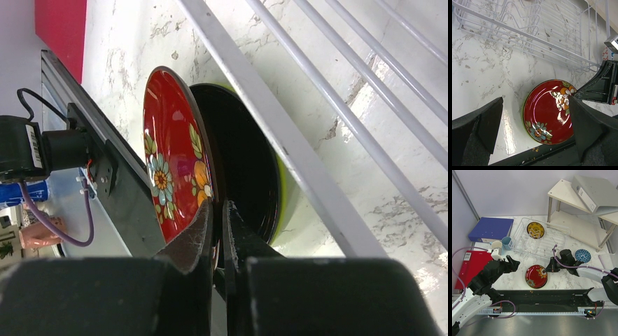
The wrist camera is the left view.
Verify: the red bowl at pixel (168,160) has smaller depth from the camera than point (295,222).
no
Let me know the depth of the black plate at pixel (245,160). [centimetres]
Depth: 19.6 centimetres.
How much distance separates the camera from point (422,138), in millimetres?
About 133 millimetres from the camera.
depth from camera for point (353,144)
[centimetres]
Approximately 15.7 centimetres.
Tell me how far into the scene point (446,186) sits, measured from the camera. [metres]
I'd estimate 0.129 metres.
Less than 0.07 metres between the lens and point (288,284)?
yes
